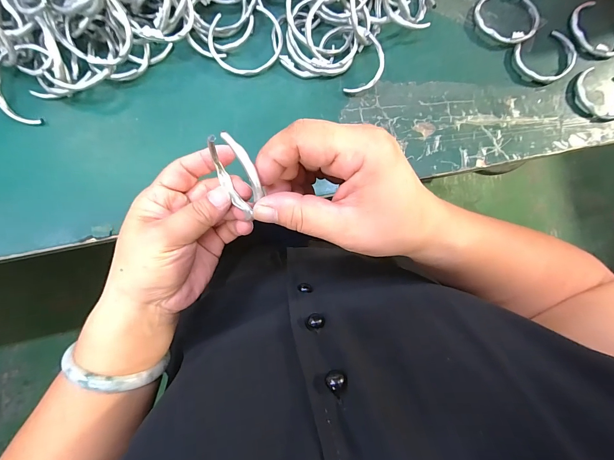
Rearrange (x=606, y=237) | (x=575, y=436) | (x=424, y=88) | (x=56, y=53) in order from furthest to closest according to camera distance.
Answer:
1. (x=606, y=237)
2. (x=424, y=88)
3. (x=56, y=53)
4. (x=575, y=436)

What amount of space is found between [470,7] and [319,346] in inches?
14.66

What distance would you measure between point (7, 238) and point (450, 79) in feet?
1.448

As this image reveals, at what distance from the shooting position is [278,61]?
29.7 centimetres

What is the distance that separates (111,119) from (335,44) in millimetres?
225

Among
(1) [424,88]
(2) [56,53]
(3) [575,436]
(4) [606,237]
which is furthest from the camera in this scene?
(4) [606,237]

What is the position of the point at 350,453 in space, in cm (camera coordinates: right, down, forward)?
(1.9, 9.8, 13.0)

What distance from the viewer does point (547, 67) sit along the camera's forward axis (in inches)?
12.35

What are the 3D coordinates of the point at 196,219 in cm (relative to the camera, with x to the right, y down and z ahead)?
(-7.4, -0.7, 20.6)

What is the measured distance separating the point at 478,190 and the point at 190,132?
1.036 m

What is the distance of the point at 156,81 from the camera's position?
29.3 cm

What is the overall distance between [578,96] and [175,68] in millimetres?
411

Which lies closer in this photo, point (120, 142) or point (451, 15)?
point (120, 142)

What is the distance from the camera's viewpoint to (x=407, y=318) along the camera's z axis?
0.184 m

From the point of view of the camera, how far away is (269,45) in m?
0.300

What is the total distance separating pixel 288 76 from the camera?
0.298 meters

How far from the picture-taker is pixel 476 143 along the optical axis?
306 mm

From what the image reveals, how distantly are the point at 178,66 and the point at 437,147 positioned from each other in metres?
0.265

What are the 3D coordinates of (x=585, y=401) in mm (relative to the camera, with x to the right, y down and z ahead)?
(126, 77, 132)

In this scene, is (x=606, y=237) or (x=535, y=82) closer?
(x=535, y=82)

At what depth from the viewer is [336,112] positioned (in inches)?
11.81

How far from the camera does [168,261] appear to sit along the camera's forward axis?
197 millimetres

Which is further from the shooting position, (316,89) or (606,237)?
(606,237)
